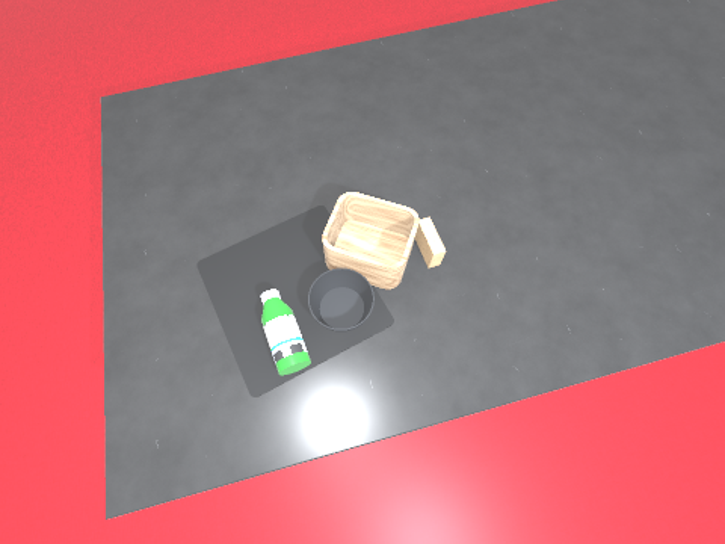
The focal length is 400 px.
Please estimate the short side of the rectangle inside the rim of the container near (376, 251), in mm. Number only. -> 100
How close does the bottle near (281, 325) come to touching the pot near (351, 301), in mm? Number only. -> 29
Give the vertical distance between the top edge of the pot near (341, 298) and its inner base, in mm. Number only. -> 46
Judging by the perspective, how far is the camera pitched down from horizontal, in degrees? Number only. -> 66
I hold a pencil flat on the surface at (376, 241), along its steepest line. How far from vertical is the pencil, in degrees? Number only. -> 90
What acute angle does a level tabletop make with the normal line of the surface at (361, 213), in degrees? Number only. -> 1
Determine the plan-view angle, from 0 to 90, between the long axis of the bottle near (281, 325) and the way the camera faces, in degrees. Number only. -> 25
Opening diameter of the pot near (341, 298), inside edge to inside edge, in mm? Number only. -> 99
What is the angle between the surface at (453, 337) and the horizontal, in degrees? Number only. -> 0
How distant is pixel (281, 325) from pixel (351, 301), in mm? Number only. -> 128
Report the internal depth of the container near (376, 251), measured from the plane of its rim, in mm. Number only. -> 77
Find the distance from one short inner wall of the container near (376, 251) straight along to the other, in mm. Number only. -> 123
